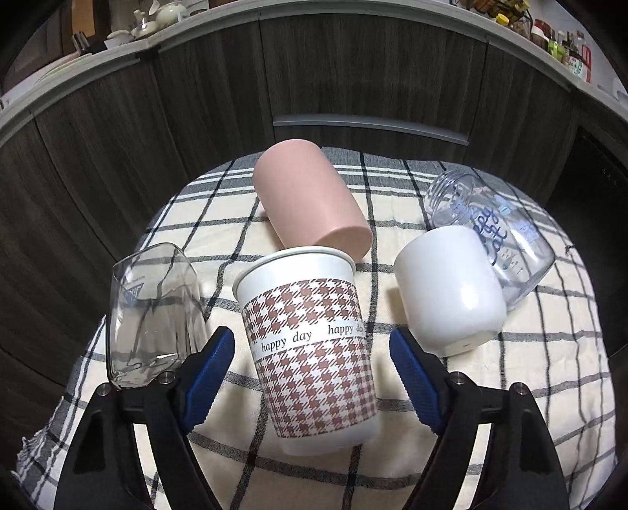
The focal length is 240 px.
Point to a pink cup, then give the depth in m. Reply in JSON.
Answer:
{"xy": [310, 204], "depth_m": 0.159}

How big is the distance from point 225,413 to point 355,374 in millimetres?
94

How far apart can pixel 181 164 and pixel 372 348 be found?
0.93 m

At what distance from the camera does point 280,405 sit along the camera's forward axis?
9.2cm

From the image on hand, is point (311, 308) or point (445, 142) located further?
point (445, 142)

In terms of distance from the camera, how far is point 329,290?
110 mm

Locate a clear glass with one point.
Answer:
(151,310)

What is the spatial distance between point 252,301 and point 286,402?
0.166 feet

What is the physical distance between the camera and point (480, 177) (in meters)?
0.28

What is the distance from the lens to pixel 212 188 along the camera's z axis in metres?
0.28

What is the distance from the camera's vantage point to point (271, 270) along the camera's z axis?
113 millimetres

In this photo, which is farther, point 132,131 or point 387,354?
point 132,131

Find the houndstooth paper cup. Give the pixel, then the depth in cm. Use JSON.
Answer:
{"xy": [310, 345], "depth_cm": 9.7}

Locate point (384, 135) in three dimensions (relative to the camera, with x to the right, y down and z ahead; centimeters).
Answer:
(20.9, -37.4, 59.7)

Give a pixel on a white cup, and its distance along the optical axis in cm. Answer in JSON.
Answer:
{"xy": [447, 290], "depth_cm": 11.4}

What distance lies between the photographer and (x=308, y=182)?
16.7 centimetres

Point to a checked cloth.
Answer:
[549, 372]

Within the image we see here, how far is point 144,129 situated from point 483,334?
88.0 cm

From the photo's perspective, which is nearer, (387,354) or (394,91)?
(387,354)

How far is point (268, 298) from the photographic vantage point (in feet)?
0.36

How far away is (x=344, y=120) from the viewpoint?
0.59m

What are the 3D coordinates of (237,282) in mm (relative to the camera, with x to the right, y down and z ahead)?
(-39, 9, 124)
